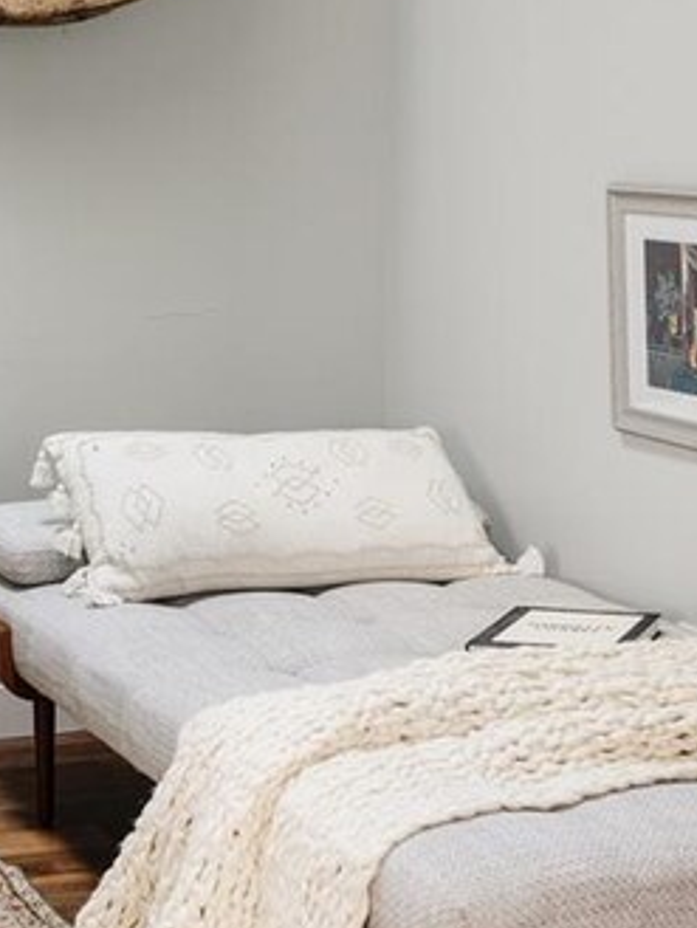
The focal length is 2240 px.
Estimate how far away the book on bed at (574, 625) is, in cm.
333.2
